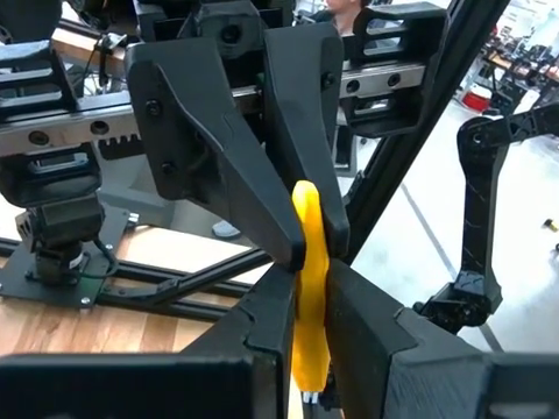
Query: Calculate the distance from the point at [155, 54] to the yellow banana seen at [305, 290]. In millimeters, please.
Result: Around 85 millimeters, point to point.
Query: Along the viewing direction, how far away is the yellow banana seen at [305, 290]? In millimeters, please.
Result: Around 98 millimeters.
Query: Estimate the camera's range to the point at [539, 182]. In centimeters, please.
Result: It's about 453.8 centimeters away.
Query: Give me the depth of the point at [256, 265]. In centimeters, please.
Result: That's 50.2 centimeters.
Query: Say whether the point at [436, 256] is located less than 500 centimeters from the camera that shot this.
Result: Yep
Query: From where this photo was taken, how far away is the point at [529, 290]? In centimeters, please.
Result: It's roughly 272.4 centimeters from the lens.
